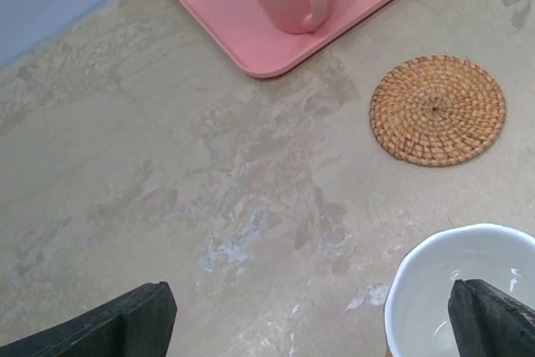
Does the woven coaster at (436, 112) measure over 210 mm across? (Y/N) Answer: N.
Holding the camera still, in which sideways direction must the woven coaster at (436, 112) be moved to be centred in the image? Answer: left
